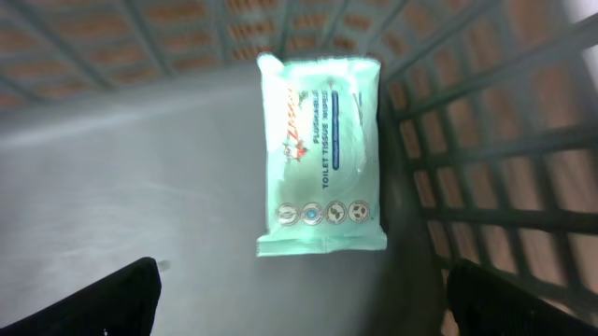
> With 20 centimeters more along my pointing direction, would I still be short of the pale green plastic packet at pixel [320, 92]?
No.
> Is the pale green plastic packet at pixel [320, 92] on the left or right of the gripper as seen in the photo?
Right.
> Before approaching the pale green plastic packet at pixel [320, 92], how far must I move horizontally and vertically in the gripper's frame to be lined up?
1.3 centimeters to the right; 2.9 centimeters up.
